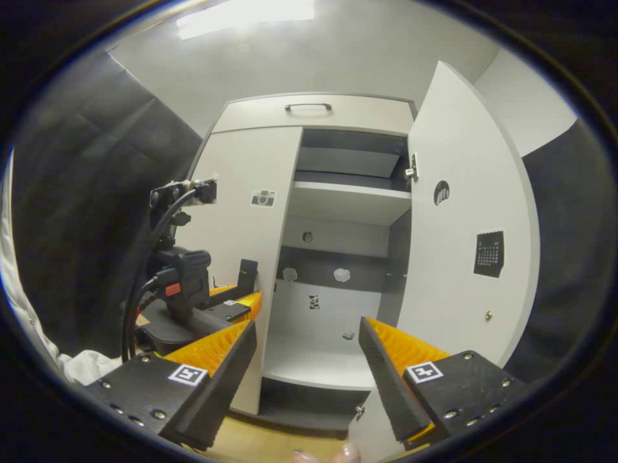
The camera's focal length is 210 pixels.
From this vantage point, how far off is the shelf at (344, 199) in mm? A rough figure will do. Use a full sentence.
Relative to the camera, the shelf at (344, 199) sits at a depth of 422 mm.
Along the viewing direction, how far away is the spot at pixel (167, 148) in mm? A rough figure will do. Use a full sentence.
Seen from the camera, the spot at pixel (167, 148) lies at a depth of 804 mm.
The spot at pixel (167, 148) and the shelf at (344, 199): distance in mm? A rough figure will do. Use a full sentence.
distance from the spot at pixel (167, 148) to the shelf at (344, 199) is roughly 986 mm
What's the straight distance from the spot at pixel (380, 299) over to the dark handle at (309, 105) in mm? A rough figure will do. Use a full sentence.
The Euclidean distance from the spot at pixel (380, 299) to the dark handle at (309, 105) measures 702 mm.
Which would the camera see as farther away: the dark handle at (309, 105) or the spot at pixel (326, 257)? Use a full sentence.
Of the pair the dark handle at (309, 105) and the spot at pixel (326, 257), the one farther out is the spot at pixel (326, 257).
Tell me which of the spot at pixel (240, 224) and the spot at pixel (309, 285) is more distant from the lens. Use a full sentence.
Of the spot at pixel (240, 224) and the spot at pixel (309, 285), the more distant from the viewpoint is the spot at pixel (309, 285).
